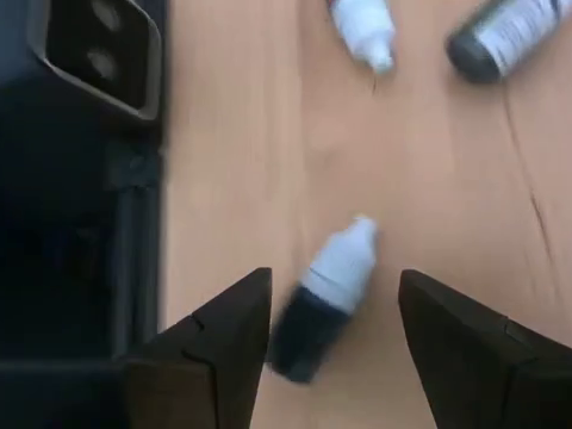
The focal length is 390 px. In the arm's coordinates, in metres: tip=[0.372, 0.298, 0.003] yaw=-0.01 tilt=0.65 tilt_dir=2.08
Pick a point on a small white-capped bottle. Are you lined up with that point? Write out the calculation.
Small white-capped bottle: at (322, 298)
Spot straight below the gripper: (344, 282)
Offset right in the image ≈ -0.005 m
Offset up in the image ≈ -0.004 m
Image right, in the arm's axes = (cos(yaw), sin(yaw)) = (cos(-0.01), sin(-0.01)) = (1.000, -0.010)
Image up, in the arm's axes = (-sin(yaw), cos(yaw)) = (0.010, 1.000)
Move = offset right · image right + offset up · image up = -0.005 · (1.000, -0.010) + (-0.004) · (0.010, 1.000) = (-0.005, -0.004) m
Target = tip + move = (0.372, 0.298) + (-0.005, -0.004) = (0.367, 0.294) m
Length of the move = √((-0.005)² + (-0.004)²) = 0.006 m
Lined up (within 0.02 m)? 0.006 < 0.02, so yes
